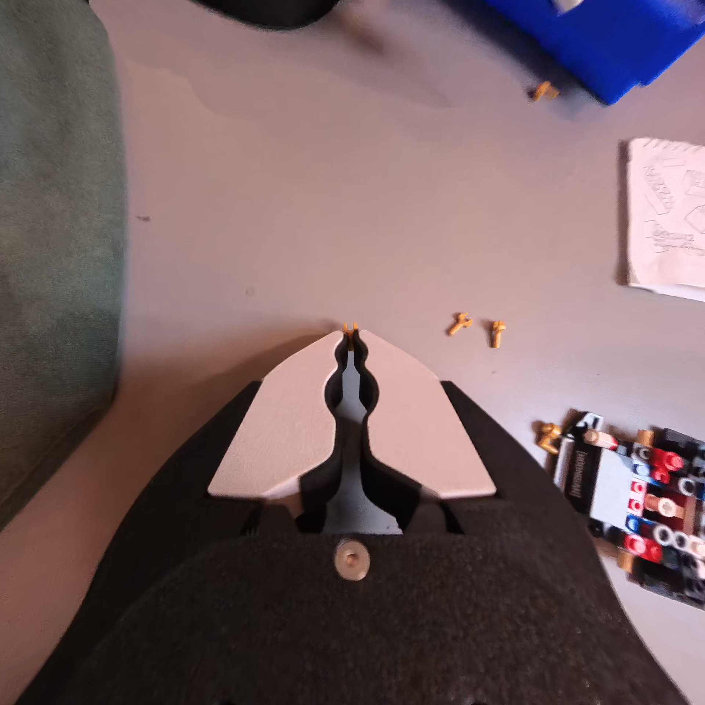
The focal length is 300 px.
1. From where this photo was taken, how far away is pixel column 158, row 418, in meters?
0.145 m
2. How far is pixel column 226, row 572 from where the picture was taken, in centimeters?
4.8 cm
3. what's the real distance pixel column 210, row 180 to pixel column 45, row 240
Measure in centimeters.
8.2 cm
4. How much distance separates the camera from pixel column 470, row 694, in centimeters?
3.7 cm
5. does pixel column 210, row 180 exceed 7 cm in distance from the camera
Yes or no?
yes
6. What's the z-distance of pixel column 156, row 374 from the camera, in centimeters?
14.8 cm
